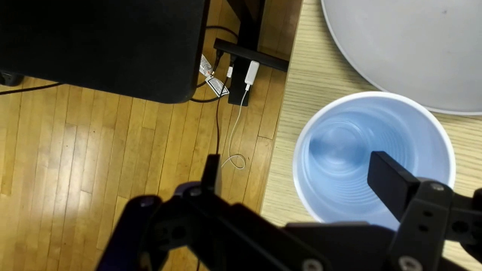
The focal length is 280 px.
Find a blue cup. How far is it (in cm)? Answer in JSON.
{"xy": [374, 121], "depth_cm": 22.1}
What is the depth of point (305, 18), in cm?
27.6
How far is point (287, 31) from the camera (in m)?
0.952
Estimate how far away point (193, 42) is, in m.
0.246
